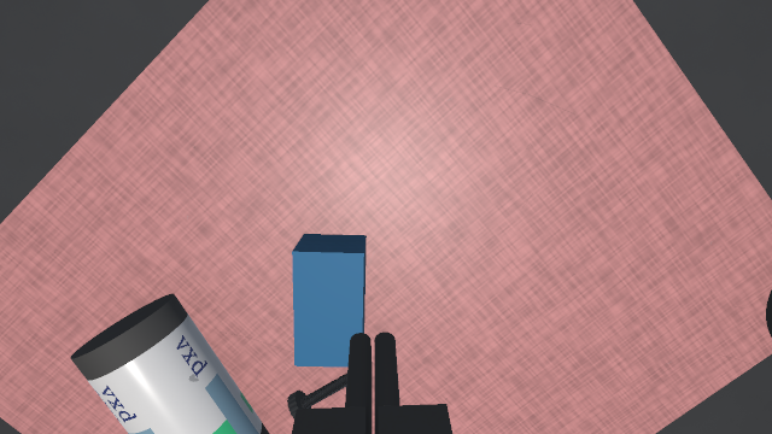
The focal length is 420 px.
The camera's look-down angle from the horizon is 76°.
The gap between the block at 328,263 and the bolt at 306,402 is 2 centimeters.
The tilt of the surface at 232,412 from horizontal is 76°.
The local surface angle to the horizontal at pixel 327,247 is 88°.
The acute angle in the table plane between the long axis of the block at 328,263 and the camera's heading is 4°.
